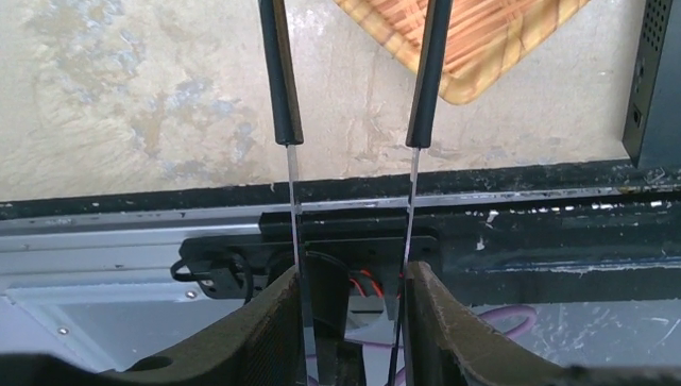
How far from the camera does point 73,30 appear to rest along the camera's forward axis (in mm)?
257

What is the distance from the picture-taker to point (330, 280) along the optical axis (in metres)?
0.331

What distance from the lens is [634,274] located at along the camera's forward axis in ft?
1.094

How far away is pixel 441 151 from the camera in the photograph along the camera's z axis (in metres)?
0.282

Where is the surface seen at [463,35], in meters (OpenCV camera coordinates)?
(0.056, -0.071, 0.201)

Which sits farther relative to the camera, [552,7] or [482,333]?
[552,7]

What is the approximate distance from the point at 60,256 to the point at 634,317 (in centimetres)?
49.3

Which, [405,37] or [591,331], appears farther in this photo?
[591,331]

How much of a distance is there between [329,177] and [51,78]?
0.566 ft

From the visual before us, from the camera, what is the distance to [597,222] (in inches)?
12.09

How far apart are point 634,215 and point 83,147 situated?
0.376 meters

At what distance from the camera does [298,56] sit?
25.1 cm

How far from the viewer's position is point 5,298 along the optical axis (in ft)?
1.478

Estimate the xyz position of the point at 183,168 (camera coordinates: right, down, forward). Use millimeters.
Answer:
(-105, -17, 320)

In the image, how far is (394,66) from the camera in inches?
9.76

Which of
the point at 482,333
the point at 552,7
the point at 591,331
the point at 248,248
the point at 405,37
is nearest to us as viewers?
the point at 482,333

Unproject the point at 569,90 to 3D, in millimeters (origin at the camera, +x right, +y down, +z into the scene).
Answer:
(129, -57, 244)

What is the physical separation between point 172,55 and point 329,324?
0.625ft

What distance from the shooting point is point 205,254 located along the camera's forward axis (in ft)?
1.208

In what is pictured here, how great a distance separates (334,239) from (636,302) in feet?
0.845

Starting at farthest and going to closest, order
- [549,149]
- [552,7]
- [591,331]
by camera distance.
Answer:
[591,331] → [549,149] → [552,7]

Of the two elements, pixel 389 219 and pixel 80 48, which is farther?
pixel 389 219

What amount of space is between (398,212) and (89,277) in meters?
0.281
